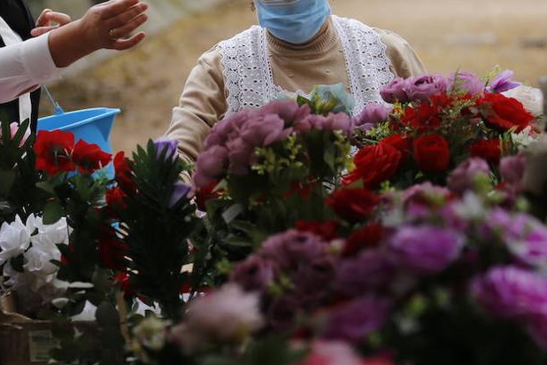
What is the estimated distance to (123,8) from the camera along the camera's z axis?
7089 millimetres

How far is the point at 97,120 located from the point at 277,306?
329 centimetres

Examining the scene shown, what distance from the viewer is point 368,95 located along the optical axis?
8352 mm

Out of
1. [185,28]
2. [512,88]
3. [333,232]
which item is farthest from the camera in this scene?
[185,28]

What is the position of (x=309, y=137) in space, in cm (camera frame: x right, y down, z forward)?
(7, -8, 611)

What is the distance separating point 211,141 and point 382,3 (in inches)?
1439

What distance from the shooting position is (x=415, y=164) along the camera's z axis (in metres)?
6.33

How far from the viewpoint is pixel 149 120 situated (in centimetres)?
2381

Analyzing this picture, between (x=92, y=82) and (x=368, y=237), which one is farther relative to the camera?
(x=92, y=82)

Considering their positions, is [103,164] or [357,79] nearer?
[103,164]

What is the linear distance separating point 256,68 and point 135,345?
360cm

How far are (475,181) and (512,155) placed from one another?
0.71 m

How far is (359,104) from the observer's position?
831 cm

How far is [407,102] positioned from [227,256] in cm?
93

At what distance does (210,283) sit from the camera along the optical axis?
21.3 ft

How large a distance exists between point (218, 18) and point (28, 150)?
32019 millimetres

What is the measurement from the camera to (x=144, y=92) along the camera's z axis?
87.5ft

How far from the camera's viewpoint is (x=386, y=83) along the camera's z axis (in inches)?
325

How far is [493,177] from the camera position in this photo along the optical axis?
5.93 m

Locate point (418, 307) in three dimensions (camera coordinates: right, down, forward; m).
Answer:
(0.17, 0.15, 3.96)

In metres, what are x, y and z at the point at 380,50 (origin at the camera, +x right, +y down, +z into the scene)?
(0.27, -0.34, 8.56)

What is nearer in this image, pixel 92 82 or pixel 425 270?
pixel 425 270

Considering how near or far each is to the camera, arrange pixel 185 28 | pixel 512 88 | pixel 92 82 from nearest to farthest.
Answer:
1. pixel 512 88
2. pixel 92 82
3. pixel 185 28
